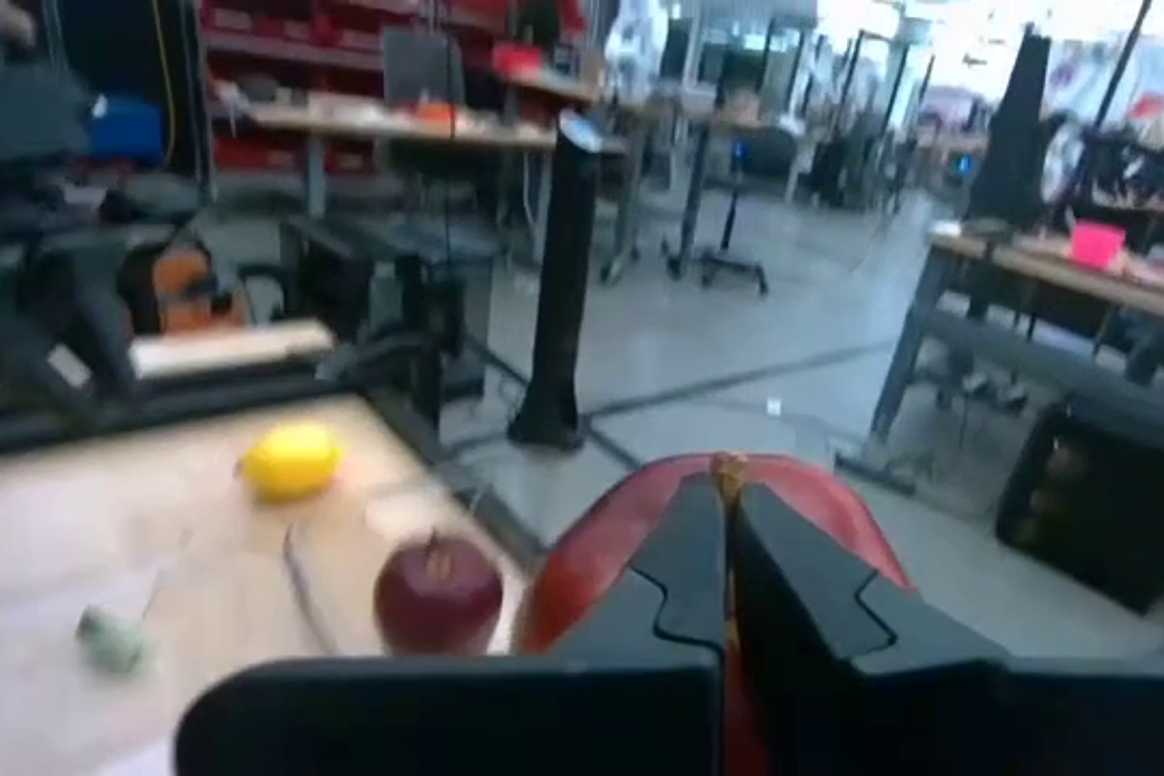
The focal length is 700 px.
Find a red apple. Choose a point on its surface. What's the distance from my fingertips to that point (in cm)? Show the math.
Where the fingertips would meet: pixel (731, 512), depth ≈ 10.9 cm
Red apple: pixel (436, 593), depth ≈ 36.4 cm
Ahead = object depth - fingertip depth = 36.4 - 10.9 = 25.5 cm
Right of the fingertips ≈ -12.9 cm
Down from the fingertips ≈ 8.6 cm
Straight-line distance = sqrt(ahead^2 + right^2 + down^2) = sqrt(25.5^2 + (-12.9)^2 + 8.6^2) = 29.8 cm
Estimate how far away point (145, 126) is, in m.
3.204
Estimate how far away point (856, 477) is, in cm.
251.5
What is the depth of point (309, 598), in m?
0.446
